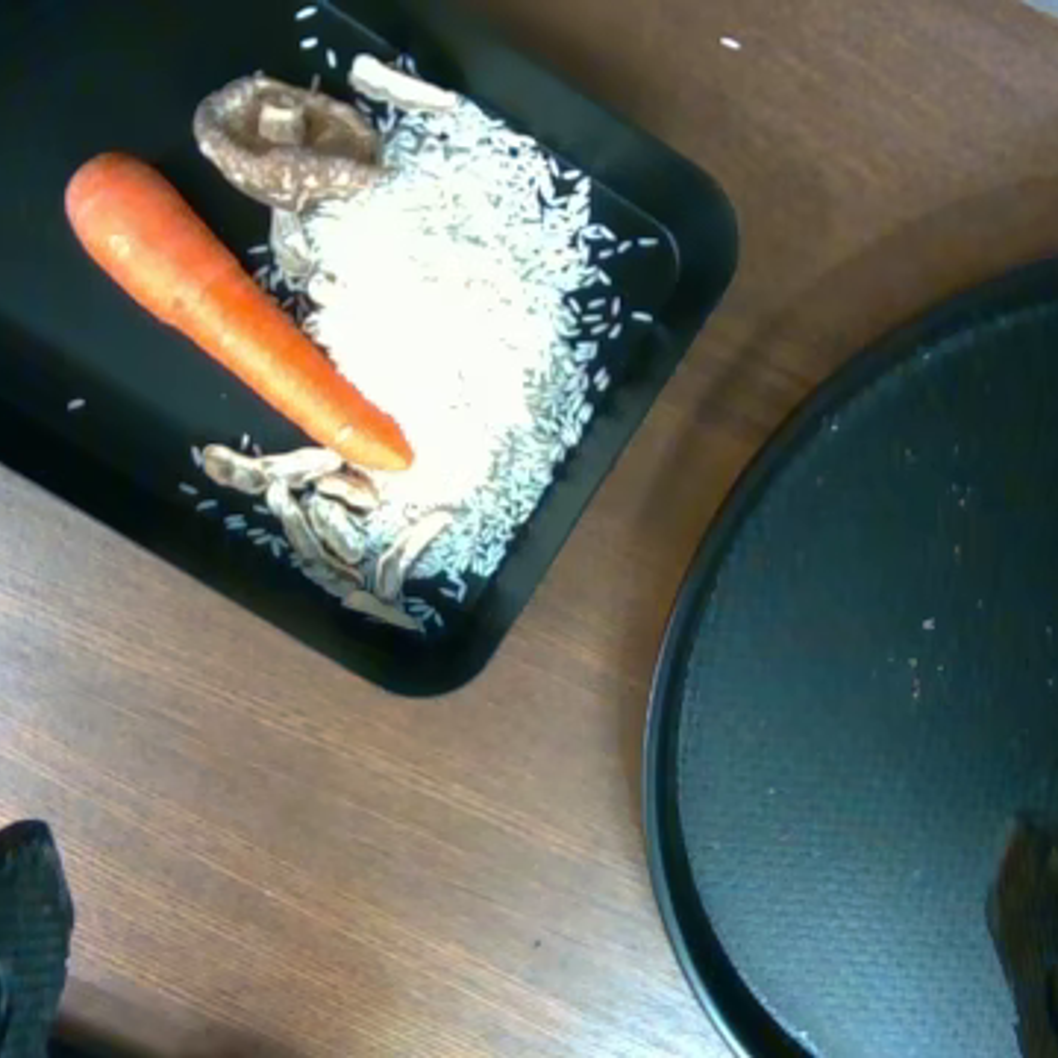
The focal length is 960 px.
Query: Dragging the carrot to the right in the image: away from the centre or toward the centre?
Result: toward the centre
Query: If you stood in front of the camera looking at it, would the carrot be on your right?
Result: yes
